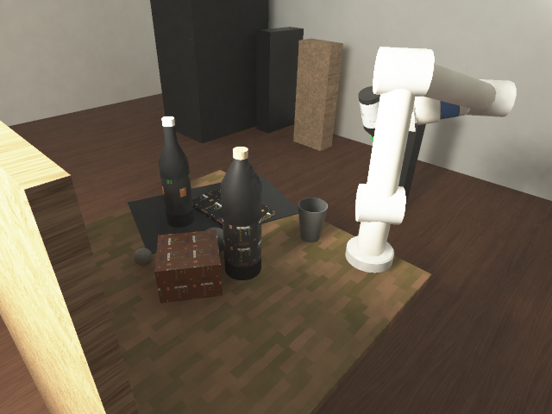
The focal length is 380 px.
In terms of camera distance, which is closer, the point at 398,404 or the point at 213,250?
the point at 213,250

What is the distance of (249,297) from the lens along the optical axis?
2.765ft

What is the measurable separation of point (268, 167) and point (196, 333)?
226.5 cm

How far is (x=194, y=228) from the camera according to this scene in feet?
3.461

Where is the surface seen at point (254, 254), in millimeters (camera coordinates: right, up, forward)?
(-48, -109, 863)

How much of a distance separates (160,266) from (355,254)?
1.500ft

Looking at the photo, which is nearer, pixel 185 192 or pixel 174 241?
pixel 174 241

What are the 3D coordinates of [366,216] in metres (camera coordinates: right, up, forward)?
(0.206, -0.022, 0.857)

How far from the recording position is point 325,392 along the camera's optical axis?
656 mm

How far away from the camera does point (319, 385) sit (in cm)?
66.6

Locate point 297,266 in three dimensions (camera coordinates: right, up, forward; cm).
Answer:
(5.2, -14.8, 93.4)

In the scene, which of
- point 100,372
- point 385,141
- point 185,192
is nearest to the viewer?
point 100,372

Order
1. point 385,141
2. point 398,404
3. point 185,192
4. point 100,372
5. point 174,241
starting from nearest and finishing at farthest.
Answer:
1. point 100,372
2. point 385,141
3. point 174,241
4. point 185,192
5. point 398,404

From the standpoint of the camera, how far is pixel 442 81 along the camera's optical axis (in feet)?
2.600

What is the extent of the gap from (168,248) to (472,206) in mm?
2294

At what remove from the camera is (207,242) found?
86.0cm

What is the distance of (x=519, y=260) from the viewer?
2.056m

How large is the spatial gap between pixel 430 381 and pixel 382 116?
3.662 ft

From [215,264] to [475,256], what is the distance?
1770 mm

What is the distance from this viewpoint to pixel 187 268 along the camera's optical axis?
78.5 centimetres

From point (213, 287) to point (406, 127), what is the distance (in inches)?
20.94

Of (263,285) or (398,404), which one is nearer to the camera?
(263,285)

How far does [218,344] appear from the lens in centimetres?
73.3
